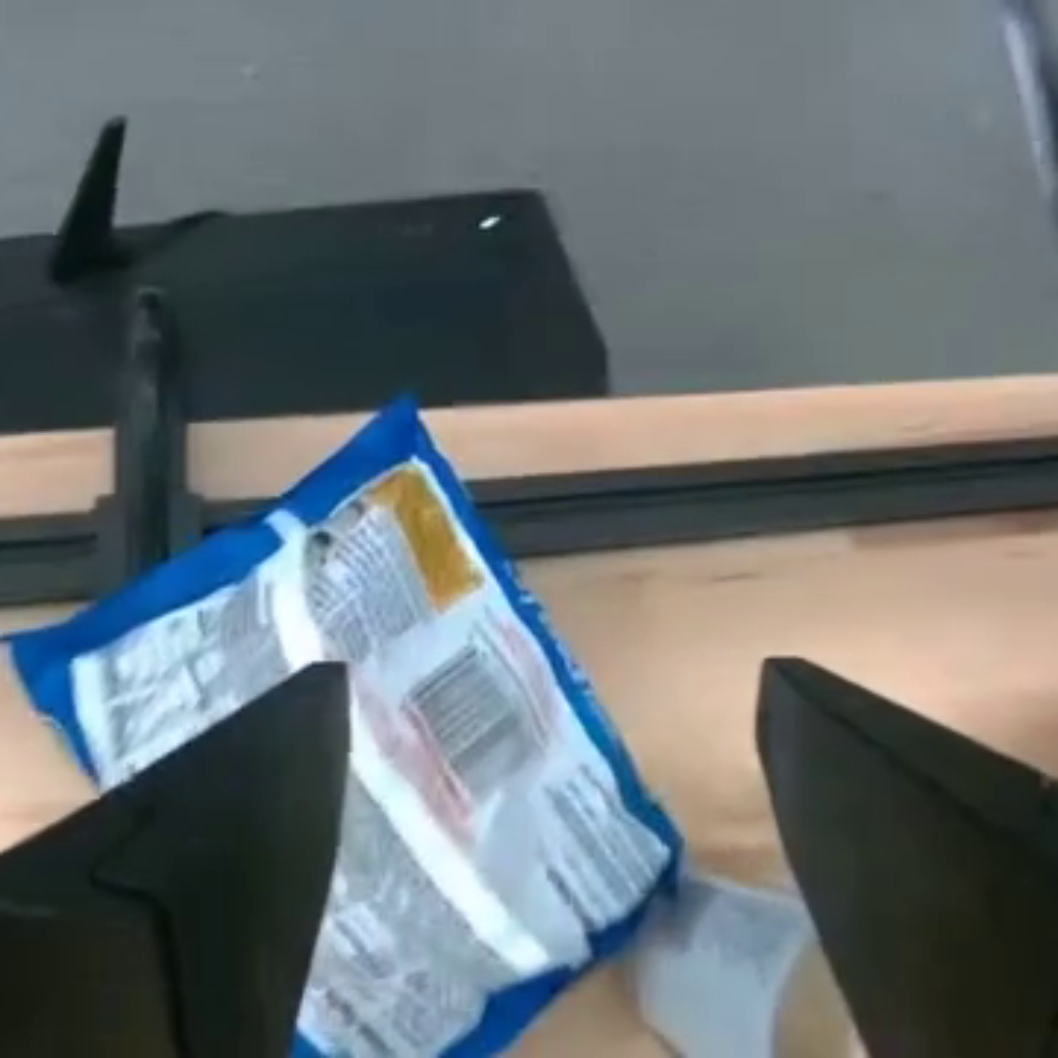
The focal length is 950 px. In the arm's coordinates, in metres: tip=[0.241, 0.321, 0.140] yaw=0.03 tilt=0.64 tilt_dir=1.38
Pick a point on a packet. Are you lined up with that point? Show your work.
Packet: at (506, 833)
Where the gripper would land if lowered vertically: (442, 757)
Error right in the image ≈ 0.017 m
Error up in the image ≈ -0.018 m
Image right, in the arm's axes = (cos(yaw), sin(yaw)) = (cos(0.03), sin(0.03)) = (1.000, 0.030)
Image up, in the arm's axes = (-sin(yaw), cos(yaw)) = (-0.030, 1.000)
Move = error right * image right + error up * image up = 0.017 * (1.000, 0.030) + (-0.018) * (-0.030, 1.000) = (0.018, -0.017) m
Goal = tip + move = (0.241, 0.321) + (0.018, -0.017) = (0.259, 0.304) m
Length of the move = sqrt(0.018^2 + (-0.017)^2) = 0.025 m
Lined up (within 0.02 m)? 0.025 >= 0.02, so no
